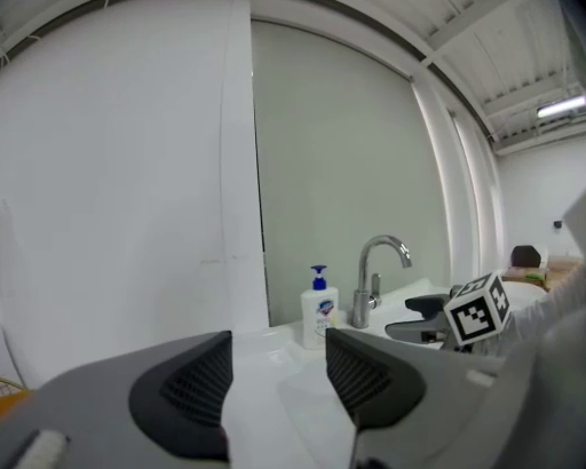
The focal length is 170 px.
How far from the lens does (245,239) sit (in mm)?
405

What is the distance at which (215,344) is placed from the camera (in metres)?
0.07

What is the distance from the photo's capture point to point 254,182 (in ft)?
1.40

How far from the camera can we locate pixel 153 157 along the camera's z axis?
0.34 meters

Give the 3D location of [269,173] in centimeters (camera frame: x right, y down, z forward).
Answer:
(-8.1, -22.0, 59.9)

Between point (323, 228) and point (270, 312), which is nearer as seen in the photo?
point (270, 312)

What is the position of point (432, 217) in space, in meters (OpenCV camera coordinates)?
(0.923, -0.123, 1.003)

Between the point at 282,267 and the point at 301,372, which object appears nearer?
the point at 301,372

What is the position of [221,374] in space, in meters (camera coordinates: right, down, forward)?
(-0.035, 0.071, 0.067)

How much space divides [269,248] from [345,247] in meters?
0.31

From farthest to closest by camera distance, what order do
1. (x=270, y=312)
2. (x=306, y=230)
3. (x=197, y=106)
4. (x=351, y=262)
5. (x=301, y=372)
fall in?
(x=351, y=262) > (x=306, y=230) > (x=270, y=312) > (x=197, y=106) > (x=301, y=372)

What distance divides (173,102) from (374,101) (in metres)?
1.12

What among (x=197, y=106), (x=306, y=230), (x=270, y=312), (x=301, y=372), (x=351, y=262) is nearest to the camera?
(x=301, y=372)

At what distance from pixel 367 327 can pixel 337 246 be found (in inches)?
12.67

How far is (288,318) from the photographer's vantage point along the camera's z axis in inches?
22.32

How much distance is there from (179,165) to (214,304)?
356 millimetres

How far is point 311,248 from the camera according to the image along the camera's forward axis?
0.63 m

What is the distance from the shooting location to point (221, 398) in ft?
0.20

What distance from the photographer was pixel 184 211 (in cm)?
35.8

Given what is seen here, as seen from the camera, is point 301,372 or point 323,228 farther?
point 323,228

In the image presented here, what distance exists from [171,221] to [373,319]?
63.1cm

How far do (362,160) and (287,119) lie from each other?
389mm

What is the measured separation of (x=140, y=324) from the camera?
0.935ft
